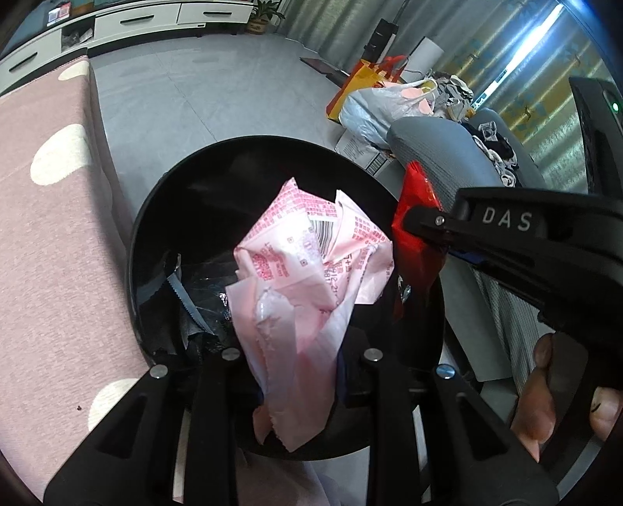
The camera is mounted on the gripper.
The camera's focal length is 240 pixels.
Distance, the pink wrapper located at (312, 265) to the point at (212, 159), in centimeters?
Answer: 11.3
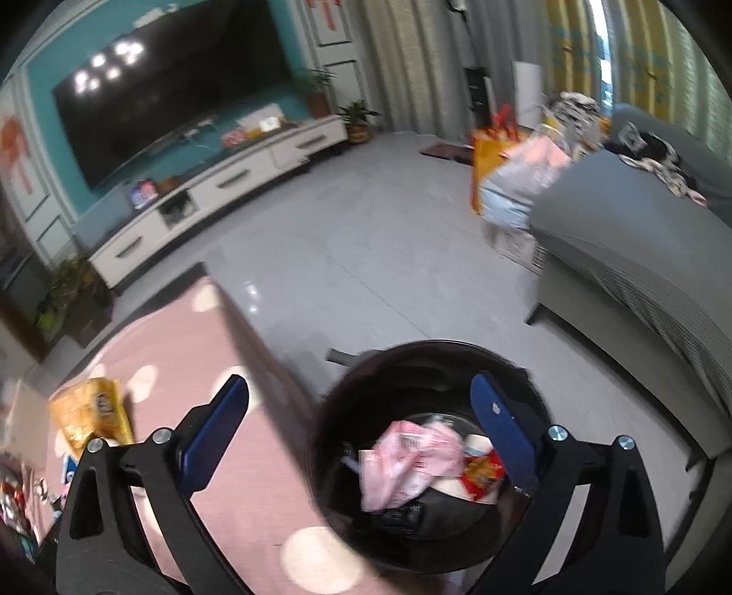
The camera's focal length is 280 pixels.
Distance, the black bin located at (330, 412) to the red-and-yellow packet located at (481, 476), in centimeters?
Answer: 17.9
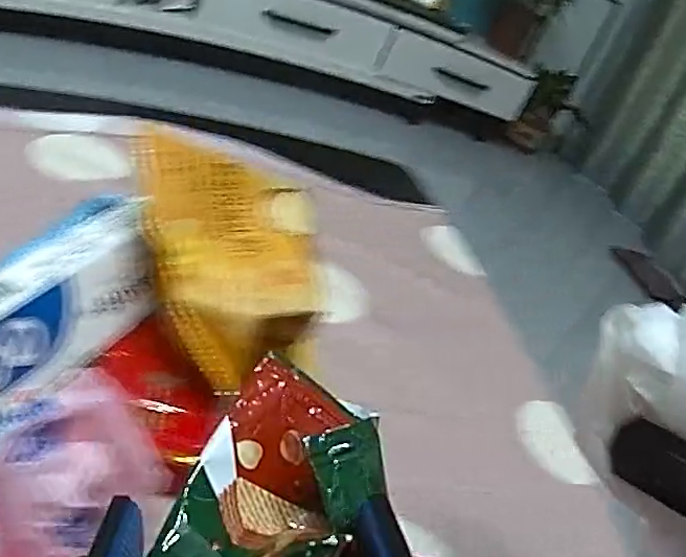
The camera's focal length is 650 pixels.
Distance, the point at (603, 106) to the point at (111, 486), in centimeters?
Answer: 290.1
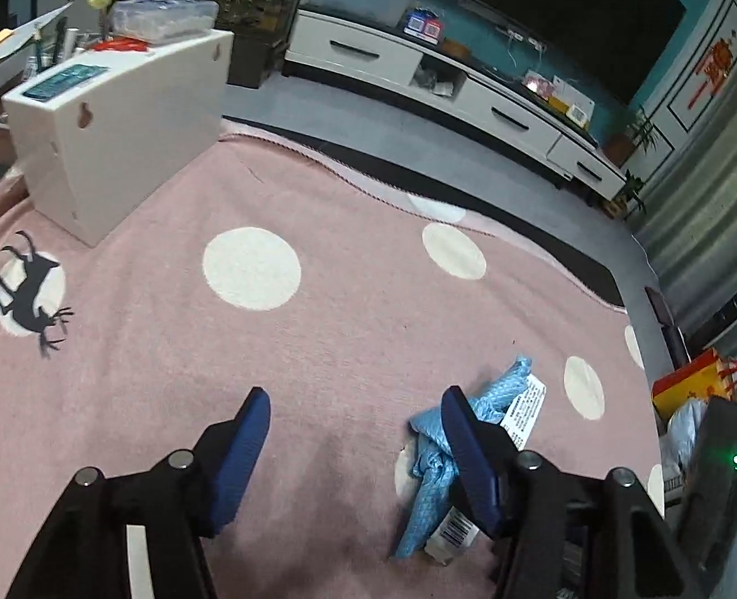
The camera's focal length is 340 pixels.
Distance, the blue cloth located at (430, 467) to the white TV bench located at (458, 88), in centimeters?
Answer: 172.1
